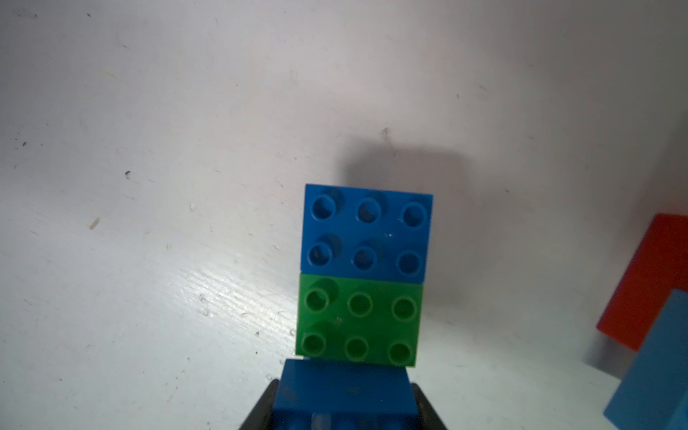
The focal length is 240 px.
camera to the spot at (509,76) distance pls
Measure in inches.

Its depth is about 4.7 in.

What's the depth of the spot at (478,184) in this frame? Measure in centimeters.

Roughly 12.3 cm.

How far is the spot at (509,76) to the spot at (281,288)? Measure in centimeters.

It comes to 15.3 cm.

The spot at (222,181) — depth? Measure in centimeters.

The depth is 12.5 cm.

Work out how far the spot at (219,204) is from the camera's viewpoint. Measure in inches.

The camera is 5.0 in from the spot at (219,204).

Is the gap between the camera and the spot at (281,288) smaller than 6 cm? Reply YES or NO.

NO

